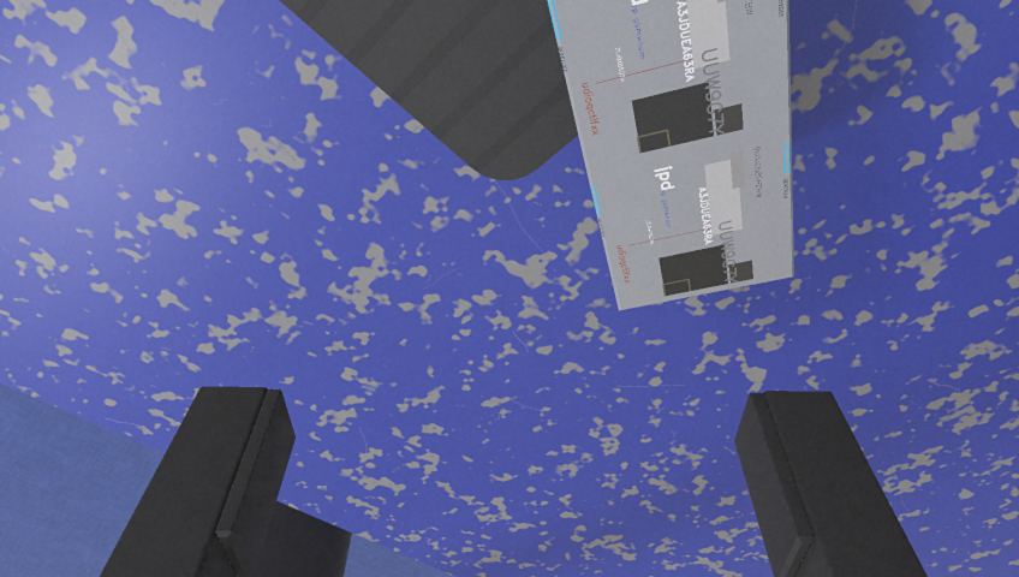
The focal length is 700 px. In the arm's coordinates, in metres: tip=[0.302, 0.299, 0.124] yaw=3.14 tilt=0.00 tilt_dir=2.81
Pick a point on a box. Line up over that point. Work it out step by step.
Box: at (684, 140)
Spot straight below the gripper: (514, 3)
Offset right in the image ~ 0.044 m
Offset up in the image ~ -0.013 m
Image right, in the arm's axes = (cos(yaw), sin(yaw)) = (cos(3.14), sin(3.14)) = (-1.000, 0.002)
Image up, in the arm's axes = (-sin(yaw), cos(yaw)) = (-0.002, -1.000)
Move = offset right * image right + offset up * image up = 0.044 * (-1.000, 0.002) + (-0.013) * (-0.002, -1.000) = (-0.044, 0.013) m
Goal = tip + move = (0.302, 0.299) + (-0.044, 0.013) = (0.258, 0.312) m
Length of the move = sqrt((-0.044)**2 + 0.013**2) = 0.046 m
Lined up already (within 0.02 m)? 0.046 >= 0.02, so no
